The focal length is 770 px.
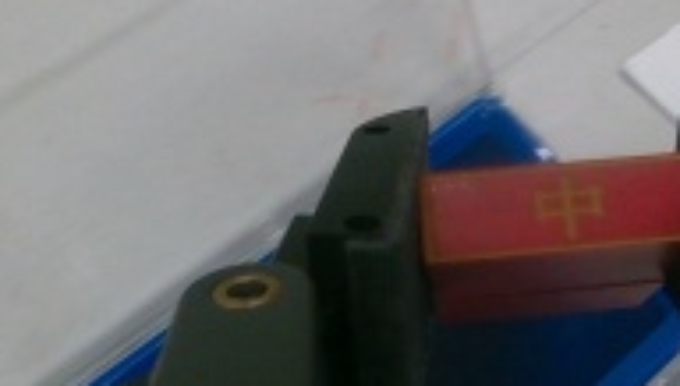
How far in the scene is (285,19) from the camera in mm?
242

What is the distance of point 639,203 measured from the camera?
0.09 meters

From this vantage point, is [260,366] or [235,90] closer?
[260,366]

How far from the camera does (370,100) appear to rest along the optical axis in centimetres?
22.5

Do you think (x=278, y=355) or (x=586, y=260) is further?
(x=586, y=260)

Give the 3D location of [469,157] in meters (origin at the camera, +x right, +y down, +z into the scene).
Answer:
(0.033, -0.009, 0.195)

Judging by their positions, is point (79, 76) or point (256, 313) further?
point (79, 76)

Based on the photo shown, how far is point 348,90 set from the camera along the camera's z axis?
0.746 ft

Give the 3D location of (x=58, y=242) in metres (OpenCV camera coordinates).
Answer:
(-0.071, 0.013, 0.217)

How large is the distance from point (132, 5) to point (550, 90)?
4.93 inches

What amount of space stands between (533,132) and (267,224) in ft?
0.24

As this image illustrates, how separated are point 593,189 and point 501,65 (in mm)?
137

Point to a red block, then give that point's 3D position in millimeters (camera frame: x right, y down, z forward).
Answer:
[564,224], at (28, 4, 93)

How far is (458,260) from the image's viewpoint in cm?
9.4

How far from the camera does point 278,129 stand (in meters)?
0.22

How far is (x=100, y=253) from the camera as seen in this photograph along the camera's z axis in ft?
0.70

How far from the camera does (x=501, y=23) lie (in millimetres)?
232

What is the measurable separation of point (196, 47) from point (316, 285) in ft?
0.55

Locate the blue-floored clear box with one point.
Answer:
[104, 161]
